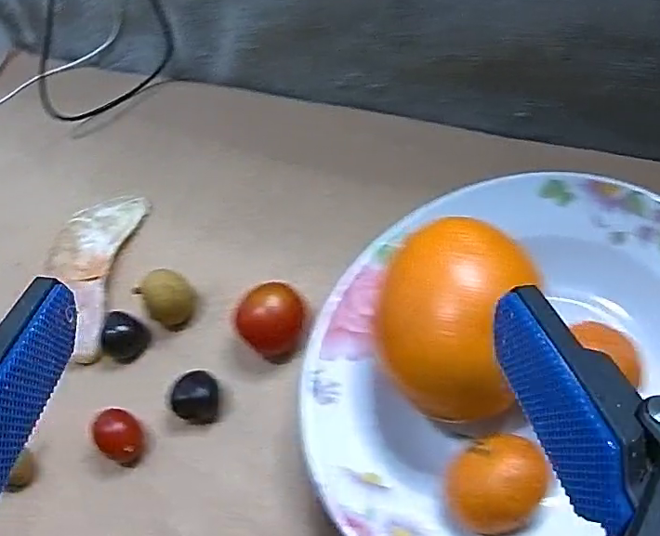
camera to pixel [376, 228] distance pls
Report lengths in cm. Estimated at 28.2 centimeters.
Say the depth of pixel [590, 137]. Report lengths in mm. The depth is 262 millimeters.
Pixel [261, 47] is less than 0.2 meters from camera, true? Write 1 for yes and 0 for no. 0
